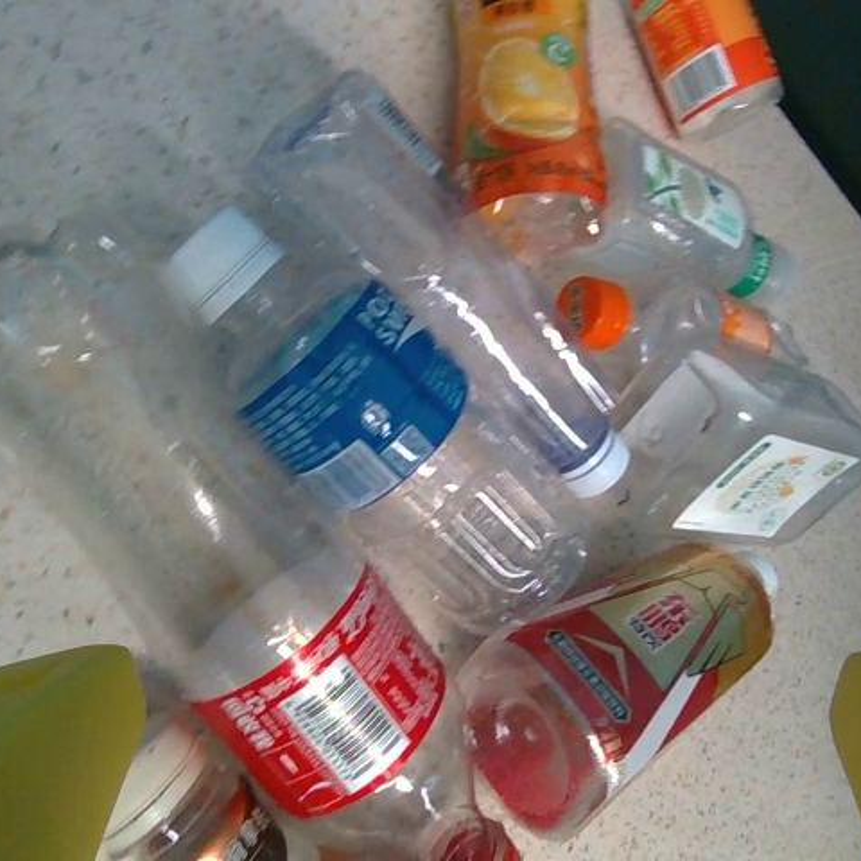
1. Which is at a greater distance from the camera, the orange-juice bottle seen at <530, 156> or the cap seen at <230, 252>?
the orange-juice bottle
2. For my lab report, what is the width of the cap seen at <230, 252>?
2 centimeters
3. will need to grip the white-capped blue-labelled bottle seen at <341, 381>, how wide is it
6 centimeters
4. Which of these two is the bigger thing: the white-capped blue-labelled bottle seen at <341, 381>, the cap seen at <230, 252>?
the white-capped blue-labelled bottle
5. i need the depth for the white-capped blue-labelled bottle seen at <341, 381>
19 centimeters
6. How far off is the cap seen at <230, 252> from the white-capped blue-labelled bottle seen at <341, 381>?
5 centimeters
